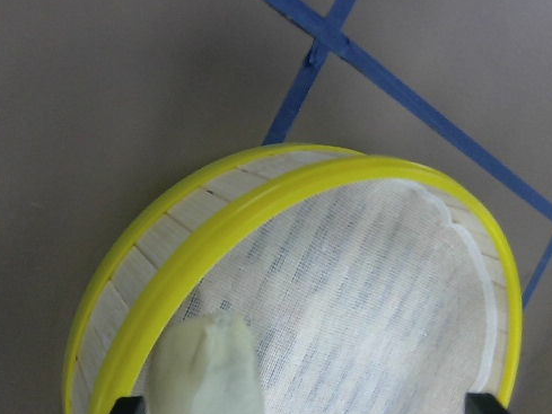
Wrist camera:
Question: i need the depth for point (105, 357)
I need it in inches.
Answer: Maybe 7.0 inches.

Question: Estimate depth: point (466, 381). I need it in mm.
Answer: Looks like 290 millimetres.

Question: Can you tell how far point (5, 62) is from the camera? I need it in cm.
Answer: 18.6 centimetres, roughly.

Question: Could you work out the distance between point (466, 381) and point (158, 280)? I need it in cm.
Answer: Around 20.0 centimetres.

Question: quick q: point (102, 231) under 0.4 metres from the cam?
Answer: yes

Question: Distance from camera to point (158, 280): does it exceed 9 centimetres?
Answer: yes

